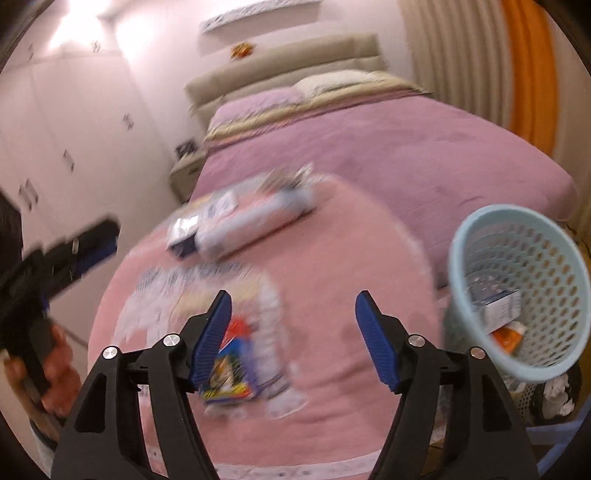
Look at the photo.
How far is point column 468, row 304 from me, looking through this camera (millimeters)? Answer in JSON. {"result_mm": 177}
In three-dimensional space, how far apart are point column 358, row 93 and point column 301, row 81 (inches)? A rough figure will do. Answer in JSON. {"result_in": 18}
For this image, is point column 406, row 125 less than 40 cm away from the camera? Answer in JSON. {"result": false}
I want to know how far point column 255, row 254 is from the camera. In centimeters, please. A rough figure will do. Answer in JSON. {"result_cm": 30}
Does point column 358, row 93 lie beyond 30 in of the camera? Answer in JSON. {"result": true}
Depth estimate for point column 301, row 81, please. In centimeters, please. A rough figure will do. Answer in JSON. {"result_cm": 147}
